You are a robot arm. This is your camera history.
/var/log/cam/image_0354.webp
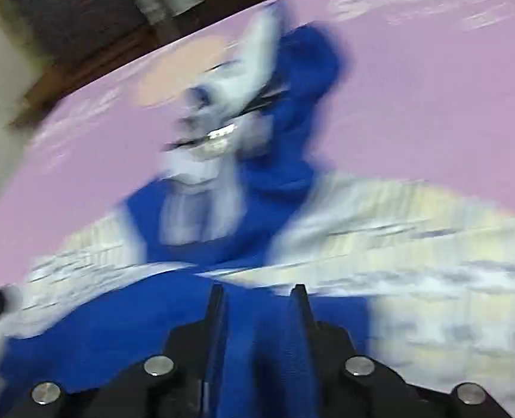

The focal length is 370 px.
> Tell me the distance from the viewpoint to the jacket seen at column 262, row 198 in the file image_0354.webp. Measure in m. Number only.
0.225
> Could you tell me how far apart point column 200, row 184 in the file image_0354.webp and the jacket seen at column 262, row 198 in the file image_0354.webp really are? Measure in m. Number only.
0.056
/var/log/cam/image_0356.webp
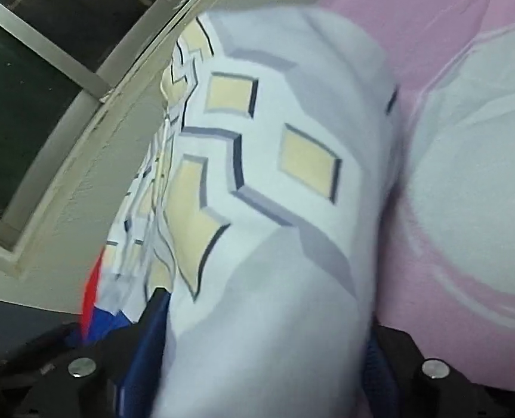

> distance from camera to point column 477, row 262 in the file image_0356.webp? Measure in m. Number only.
0.126
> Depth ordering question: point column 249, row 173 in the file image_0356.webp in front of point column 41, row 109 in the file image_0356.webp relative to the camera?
Yep
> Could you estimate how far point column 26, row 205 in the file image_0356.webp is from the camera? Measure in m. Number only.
1.016
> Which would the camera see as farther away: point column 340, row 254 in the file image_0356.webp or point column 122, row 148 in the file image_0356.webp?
point column 122, row 148 in the file image_0356.webp
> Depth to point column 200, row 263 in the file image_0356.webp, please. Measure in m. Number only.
0.103
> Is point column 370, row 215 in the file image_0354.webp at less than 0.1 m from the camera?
Nope
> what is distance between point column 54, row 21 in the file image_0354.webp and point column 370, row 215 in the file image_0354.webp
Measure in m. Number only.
1.619
